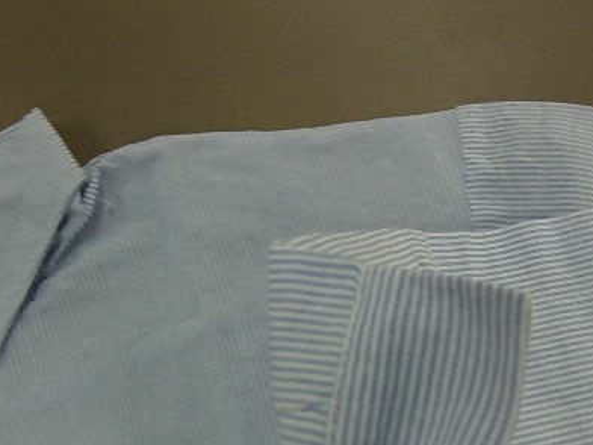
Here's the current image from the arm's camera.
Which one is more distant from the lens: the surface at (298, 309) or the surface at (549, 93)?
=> the surface at (549, 93)
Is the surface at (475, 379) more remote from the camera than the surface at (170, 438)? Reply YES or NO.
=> NO
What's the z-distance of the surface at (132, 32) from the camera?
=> 0.359 m
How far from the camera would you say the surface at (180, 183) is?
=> 0.330 m
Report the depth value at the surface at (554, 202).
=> 0.296 m
